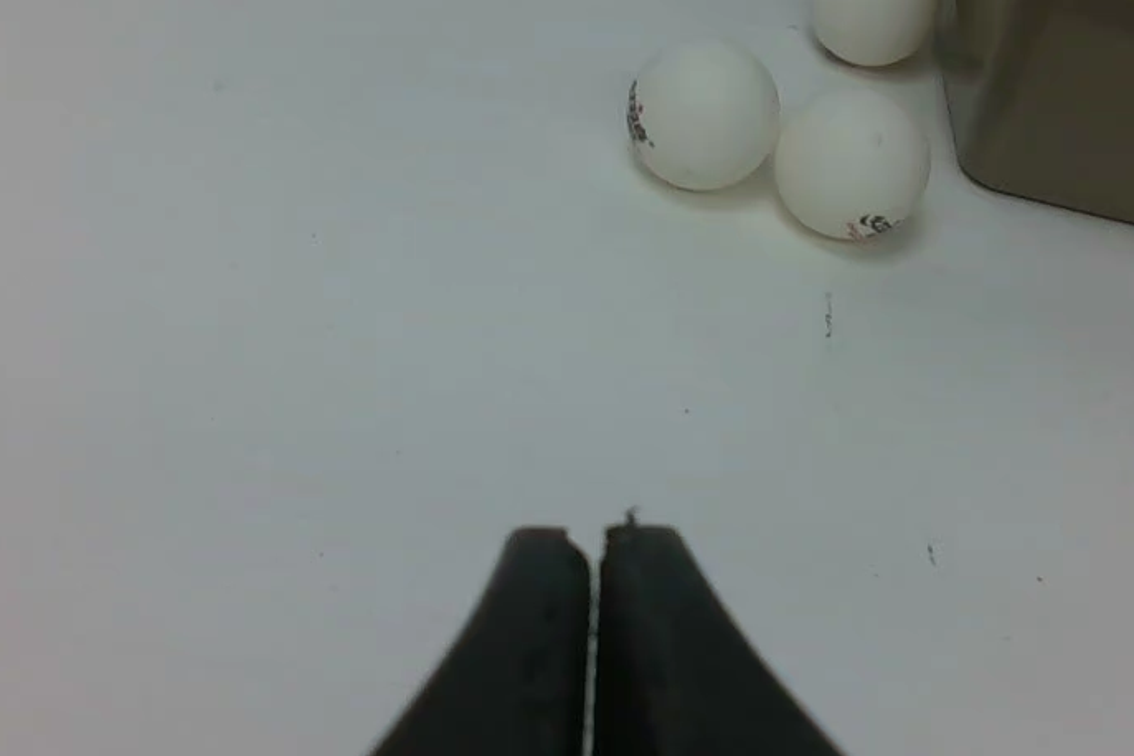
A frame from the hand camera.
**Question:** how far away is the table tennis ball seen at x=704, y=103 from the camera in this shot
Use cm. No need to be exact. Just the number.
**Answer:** 38

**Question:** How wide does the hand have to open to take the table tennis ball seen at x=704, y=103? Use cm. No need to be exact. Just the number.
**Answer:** 4

